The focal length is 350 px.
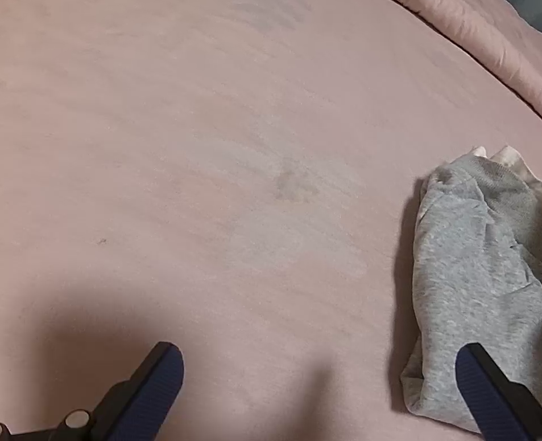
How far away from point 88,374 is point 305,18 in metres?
0.406

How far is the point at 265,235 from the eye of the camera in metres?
0.207

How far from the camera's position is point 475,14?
49.9 centimetres

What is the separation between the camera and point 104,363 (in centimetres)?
14.3

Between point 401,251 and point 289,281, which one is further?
point 401,251

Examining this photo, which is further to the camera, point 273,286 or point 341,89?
point 341,89

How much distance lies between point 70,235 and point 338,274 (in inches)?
6.21

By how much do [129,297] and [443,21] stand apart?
653 mm

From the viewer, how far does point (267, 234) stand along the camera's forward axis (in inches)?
8.16

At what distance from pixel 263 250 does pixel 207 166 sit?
6.6 centimetres

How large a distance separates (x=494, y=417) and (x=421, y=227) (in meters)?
0.159

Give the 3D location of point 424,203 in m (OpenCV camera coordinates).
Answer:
(0.106, -0.013, 0.227)

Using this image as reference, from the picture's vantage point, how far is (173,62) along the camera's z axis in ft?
0.845

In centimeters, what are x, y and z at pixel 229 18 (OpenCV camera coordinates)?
(-4.9, -20.7, 31.6)

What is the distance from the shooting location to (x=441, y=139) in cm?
33.0

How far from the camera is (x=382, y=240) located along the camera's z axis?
0.233 meters

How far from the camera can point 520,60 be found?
0.497m

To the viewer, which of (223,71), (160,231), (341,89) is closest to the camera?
(160,231)

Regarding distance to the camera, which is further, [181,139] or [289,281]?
[181,139]

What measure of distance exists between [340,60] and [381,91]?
55 mm

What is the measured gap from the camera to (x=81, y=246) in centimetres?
16.7

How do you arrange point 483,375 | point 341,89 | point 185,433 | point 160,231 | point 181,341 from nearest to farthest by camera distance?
point 483,375, point 185,433, point 181,341, point 160,231, point 341,89

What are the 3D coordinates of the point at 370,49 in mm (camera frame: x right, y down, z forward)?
(115, -213, 382)
